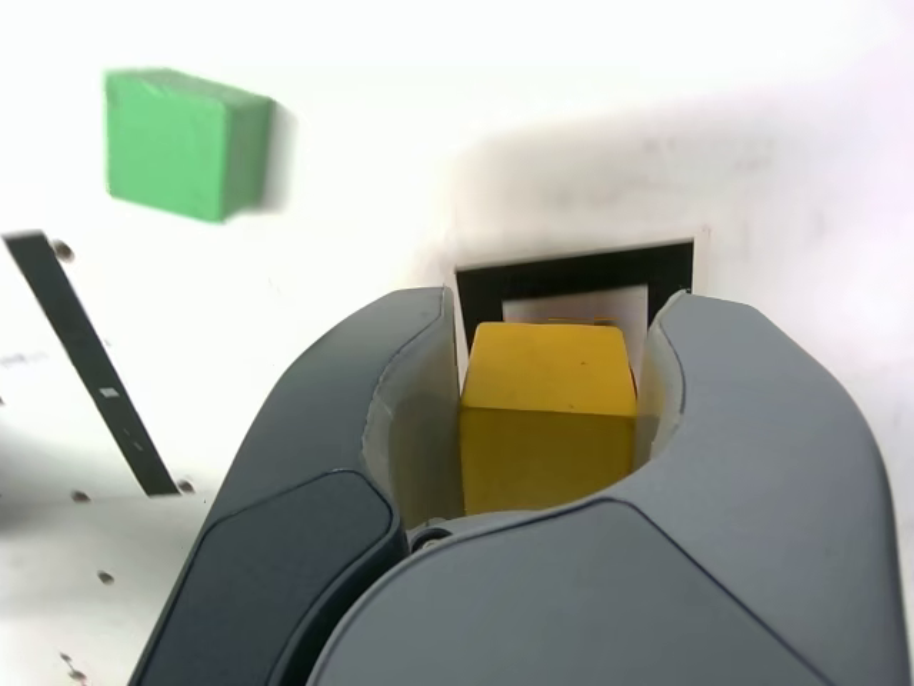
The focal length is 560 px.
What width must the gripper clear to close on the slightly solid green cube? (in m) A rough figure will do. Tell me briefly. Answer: 0.05m or so.
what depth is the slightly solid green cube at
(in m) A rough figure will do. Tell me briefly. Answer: Looks like 0.18m.
